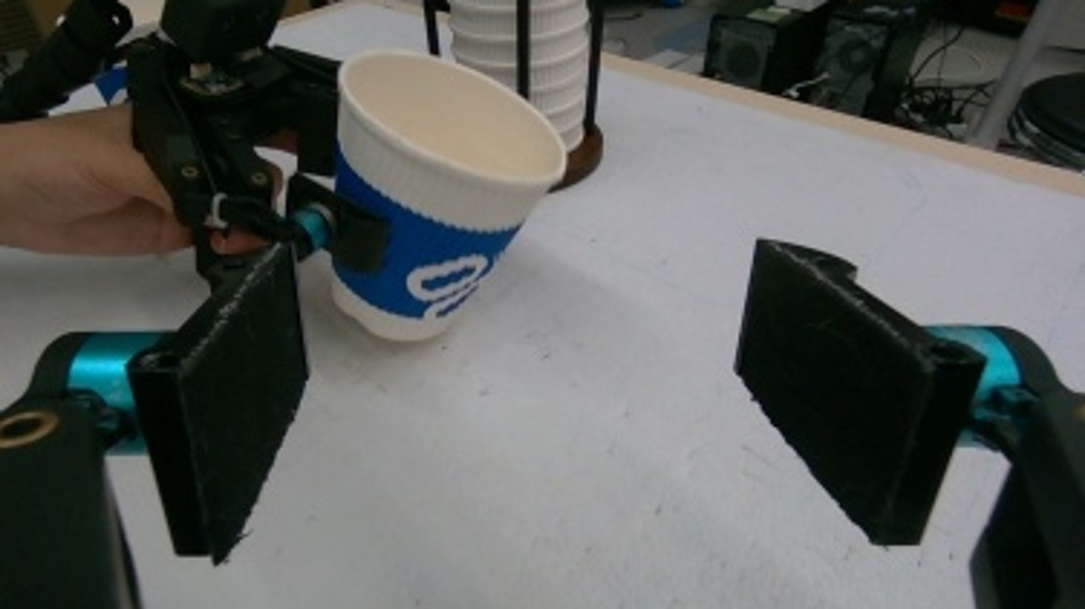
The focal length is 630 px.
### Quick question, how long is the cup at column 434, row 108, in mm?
It comes to about 105 mm.

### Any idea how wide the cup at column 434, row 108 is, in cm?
I'd estimate 6.7 cm.

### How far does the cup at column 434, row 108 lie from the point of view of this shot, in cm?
Looks like 25.1 cm.

